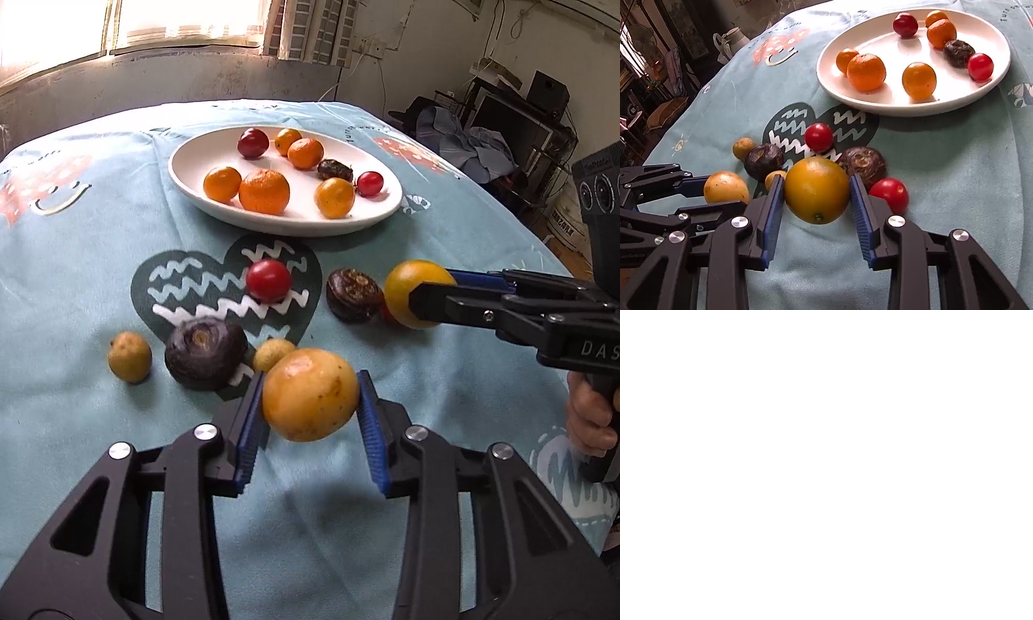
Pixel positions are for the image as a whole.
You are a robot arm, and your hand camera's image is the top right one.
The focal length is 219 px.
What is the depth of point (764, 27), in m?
1.365
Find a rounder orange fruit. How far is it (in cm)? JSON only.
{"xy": [817, 190], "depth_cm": 10.8}
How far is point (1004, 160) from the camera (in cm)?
12.2
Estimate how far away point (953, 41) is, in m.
0.219
